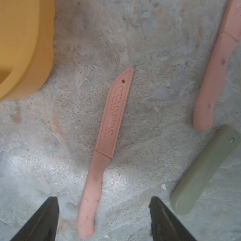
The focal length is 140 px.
To bring the fingertips to the long pink knife @ x=104, y=140, the gripper must move 0.0in to the right, 0.1in up and 2.4in forward.
